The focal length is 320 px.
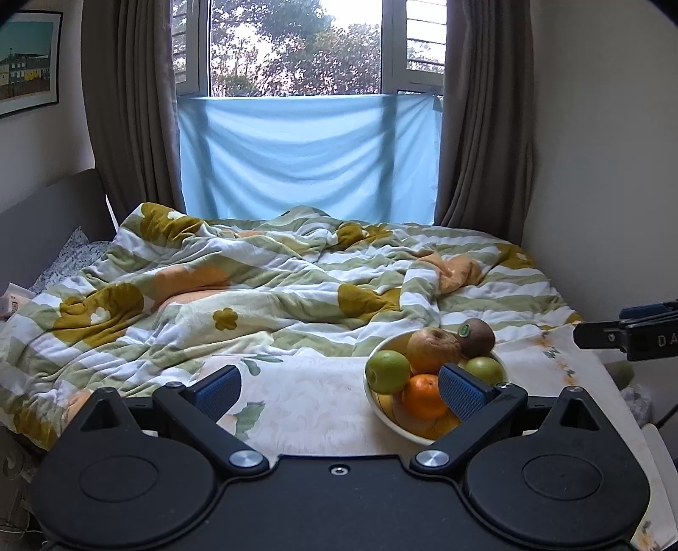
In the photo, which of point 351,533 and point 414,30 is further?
point 414,30

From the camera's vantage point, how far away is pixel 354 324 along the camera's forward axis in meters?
0.782

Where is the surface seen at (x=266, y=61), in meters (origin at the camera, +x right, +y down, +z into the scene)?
(-0.341, -1.095, 1.147)

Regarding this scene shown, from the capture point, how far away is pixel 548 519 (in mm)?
36

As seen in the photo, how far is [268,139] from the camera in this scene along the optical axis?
1.337 meters

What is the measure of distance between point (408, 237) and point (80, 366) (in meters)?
1.170

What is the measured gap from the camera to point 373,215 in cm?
155.6

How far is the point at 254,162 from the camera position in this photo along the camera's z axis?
139.5 cm

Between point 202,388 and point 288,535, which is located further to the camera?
point 202,388

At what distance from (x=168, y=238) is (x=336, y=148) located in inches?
34.42

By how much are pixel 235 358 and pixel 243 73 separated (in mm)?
1386

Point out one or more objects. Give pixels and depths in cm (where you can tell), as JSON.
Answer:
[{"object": "grey headboard", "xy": [47, 229]}, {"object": "wrinkled brownish apple", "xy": [432, 349], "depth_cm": 36.7}, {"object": "rumpled striped flowered duvet", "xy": [263, 288], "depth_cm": 88.5}, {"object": "brown kiwi", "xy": [477, 337], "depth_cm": 38.2}, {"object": "cream bowl", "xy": [375, 392], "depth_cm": 35.5}]

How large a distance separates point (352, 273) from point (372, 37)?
1148mm

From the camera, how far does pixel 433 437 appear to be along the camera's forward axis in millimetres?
325

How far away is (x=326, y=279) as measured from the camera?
2.867ft

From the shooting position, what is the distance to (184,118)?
122.2 cm

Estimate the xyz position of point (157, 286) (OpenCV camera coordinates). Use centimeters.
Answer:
(-53.2, -2.7, 81.8)
